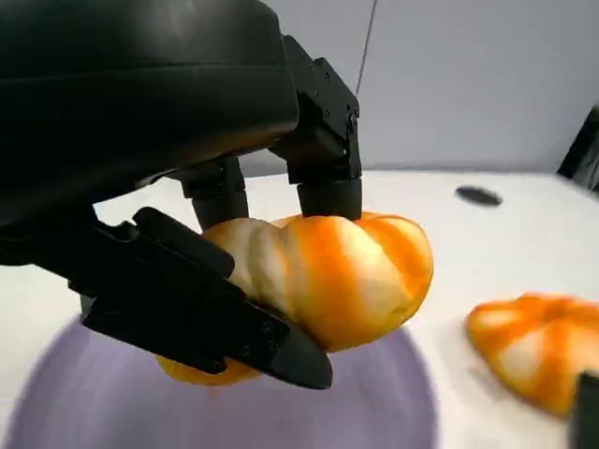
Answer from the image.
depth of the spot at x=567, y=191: 0.446 m
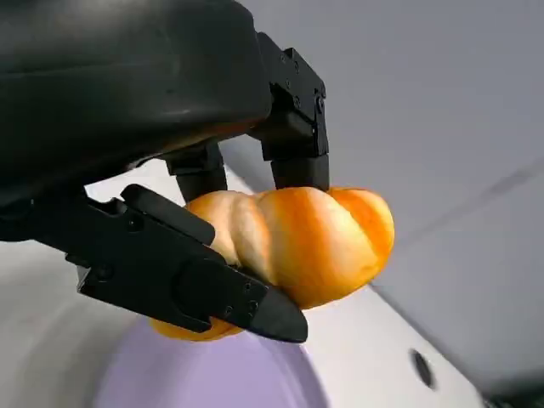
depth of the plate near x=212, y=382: 0.231 m
